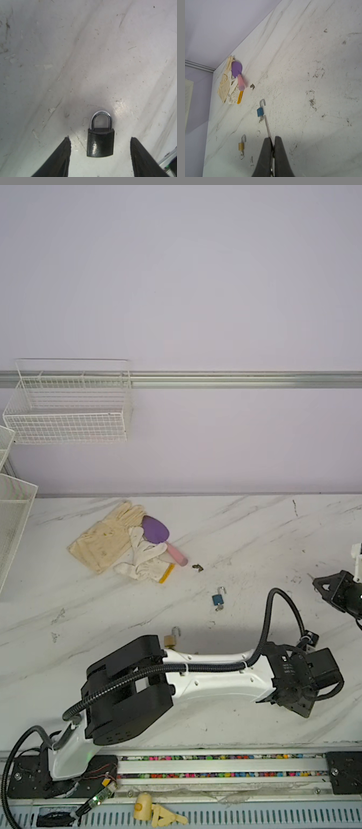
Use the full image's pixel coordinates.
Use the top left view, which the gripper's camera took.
By how much should the gripper move forward to bring its tips level with the black padlock at (100, 143)?
About 1.5 centimetres

